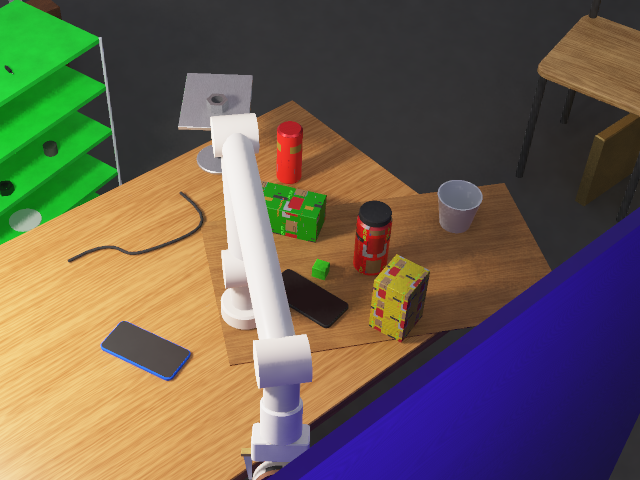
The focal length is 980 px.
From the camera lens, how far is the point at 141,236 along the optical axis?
196.2 cm

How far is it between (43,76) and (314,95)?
145.4 cm

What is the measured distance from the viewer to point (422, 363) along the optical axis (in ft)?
9.426

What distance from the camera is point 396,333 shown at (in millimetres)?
1784

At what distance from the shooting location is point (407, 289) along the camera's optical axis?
1716 millimetres

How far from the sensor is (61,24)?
2636 millimetres

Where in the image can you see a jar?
(372,237)

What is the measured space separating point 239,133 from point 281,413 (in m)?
0.492

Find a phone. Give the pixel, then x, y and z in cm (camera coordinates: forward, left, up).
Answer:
(145, 350), at (175.1, 31.1, -19.7)

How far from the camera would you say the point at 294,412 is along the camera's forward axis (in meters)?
1.401

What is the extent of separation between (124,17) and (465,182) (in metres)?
2.493

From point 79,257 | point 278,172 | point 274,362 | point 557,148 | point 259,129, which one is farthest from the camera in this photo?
point 557,148

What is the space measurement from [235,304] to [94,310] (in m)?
0.268

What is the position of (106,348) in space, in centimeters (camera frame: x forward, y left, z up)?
(175.0, 38.0, -19.3)

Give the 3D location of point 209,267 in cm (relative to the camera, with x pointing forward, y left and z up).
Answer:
(190.6, 21.4, -5.3)

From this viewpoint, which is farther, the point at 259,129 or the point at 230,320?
the point at 259,129

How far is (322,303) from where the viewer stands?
1.842 metres

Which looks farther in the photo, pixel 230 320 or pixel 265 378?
pixel 230 320

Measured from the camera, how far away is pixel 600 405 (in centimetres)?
162.8
